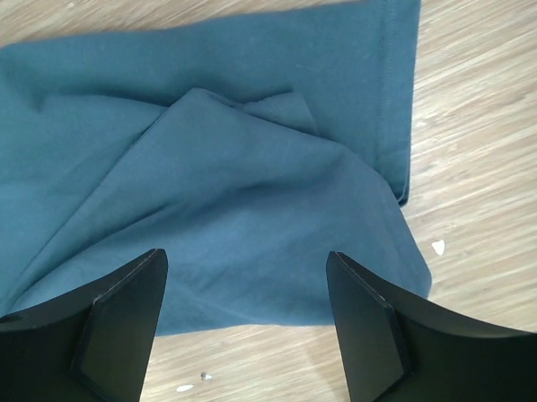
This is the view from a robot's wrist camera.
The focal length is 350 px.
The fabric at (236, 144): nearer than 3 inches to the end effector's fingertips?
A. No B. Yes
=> A
